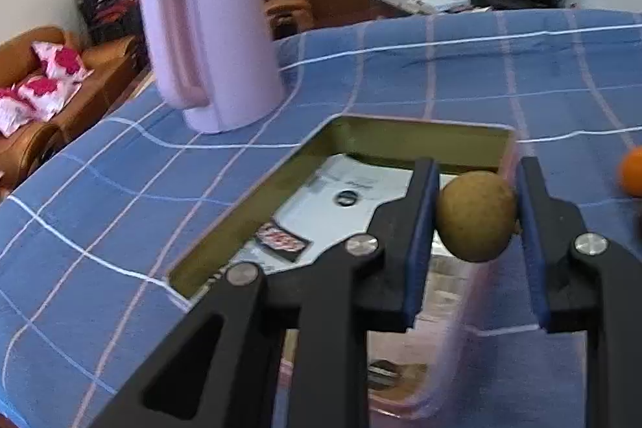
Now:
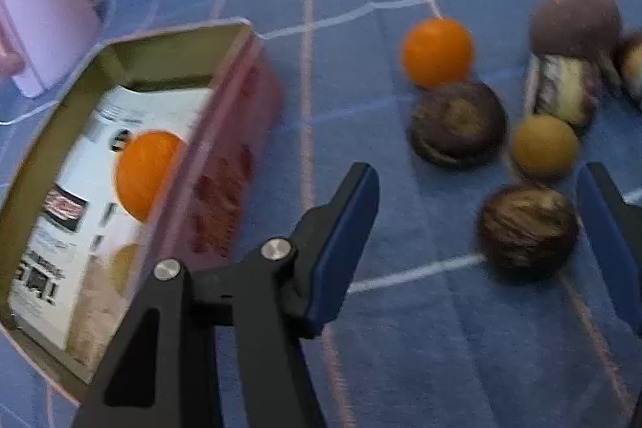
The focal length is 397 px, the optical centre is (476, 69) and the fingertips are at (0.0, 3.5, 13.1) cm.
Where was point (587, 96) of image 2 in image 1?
out of view
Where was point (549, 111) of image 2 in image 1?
out of view
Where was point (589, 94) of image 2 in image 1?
out of view
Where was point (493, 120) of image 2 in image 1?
out of view
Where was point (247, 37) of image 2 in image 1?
[517, 141]
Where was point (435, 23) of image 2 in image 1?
[641, 149]
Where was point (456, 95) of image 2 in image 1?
out of view
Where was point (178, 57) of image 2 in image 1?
[402, 142]
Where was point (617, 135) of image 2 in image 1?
out of view
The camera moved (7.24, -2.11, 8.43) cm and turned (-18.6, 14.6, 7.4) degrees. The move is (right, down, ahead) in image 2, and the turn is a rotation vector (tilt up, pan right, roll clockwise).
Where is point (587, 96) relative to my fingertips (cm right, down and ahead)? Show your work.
In image 1: out of view, so can't triangulate
Estimated depth ≈ 16.4 cm
Right of the camera = (x − centre x) × depth ÷ focal length = (587 − 476) × 16.4 ÷ 397 = 4.6 cm
Down from the camera = (y − centre y) × depth ÷ focal length = (96 − 69) × 16.4 ÷ 397 = 1.1 cm
Offset = (right, down, depth) − fingertips = (4.6, 1.1, 16.4) − (0.0, 3.5, 13.1) = (4.6, -2.4, 3.3) cm
Is that point where the fingertips would close? no
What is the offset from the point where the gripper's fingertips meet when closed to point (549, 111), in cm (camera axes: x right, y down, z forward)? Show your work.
In image 1: out of view, so can't triangulate
Estimated depth ≈ 16.5 cm
Right of the camera = (x − centre x) × depth ÷ focal length = (549 − 476) × 16.5 ÷ 397 = 3.0 cm
Down from the camera = (y − centre y) × depth ÷ focal length = (111 − 69) × 16.5 ÷ 397 = 1.7 cm
Offset = (right, down, depth) − fingertips = (3.0, 1.7, 16.5) − (0.0, 3.5, 13.1) = (3.0, -1.8, 3.4) cm
Is that point where the fingertips would close? no
